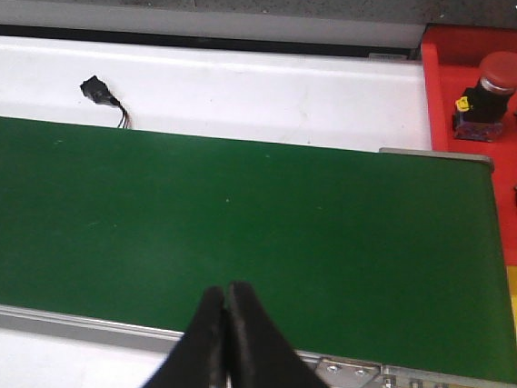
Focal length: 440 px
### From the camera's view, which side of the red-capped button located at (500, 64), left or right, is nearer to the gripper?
Left

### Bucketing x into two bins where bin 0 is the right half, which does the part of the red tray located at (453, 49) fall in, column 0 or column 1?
Column 0

